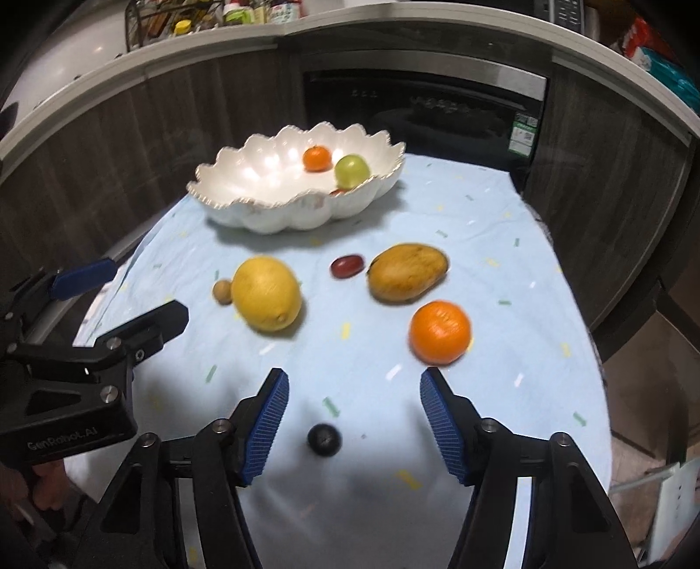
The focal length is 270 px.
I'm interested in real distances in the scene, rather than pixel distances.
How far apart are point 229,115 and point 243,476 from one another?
2.316 feet

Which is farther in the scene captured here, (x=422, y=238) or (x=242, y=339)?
(x=422, y=238)

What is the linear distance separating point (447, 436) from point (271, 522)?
0.120 m

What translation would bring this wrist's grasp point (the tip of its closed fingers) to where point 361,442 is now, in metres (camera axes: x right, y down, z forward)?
(0.004, 0.050, 0.020)

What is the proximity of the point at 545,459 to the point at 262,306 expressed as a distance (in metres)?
0.178

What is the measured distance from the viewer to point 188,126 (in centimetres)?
41.8

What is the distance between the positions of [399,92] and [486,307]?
0.508 metres

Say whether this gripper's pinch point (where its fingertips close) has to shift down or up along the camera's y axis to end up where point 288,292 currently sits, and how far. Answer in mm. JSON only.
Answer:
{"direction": "up", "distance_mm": 43}

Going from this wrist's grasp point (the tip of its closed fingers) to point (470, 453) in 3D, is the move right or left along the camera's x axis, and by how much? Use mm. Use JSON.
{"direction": "right", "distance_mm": 34}

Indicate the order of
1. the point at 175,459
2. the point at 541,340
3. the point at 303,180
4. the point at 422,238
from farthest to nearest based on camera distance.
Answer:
the point at 303,180
the point at 422,238
the point at 541,340
the point at 175,459

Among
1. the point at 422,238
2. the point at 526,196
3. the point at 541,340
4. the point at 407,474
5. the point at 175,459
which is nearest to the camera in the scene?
the point at 175,459

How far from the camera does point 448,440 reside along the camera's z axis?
0.080m

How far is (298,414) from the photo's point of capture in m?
0.163

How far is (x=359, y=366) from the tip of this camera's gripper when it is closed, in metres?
0.058

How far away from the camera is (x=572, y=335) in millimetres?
184

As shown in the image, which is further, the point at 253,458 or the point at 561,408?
the point at 561,408

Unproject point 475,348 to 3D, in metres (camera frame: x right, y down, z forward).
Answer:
(0.093, 0.036, 0.189)

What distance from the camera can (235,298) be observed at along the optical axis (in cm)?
18.8

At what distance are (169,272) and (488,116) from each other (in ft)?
1.893

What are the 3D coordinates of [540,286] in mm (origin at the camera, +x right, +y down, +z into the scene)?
(189, -16, 225)

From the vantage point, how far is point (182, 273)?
25.8 centimetres

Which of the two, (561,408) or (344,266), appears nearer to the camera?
(561,408)

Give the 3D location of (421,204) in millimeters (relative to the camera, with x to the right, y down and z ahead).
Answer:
(89, -127, 329)

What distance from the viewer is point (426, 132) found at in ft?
1.583

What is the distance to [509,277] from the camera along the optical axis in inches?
9.24

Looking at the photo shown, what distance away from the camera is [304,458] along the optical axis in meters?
0.143

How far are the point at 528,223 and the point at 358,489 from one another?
345 mm
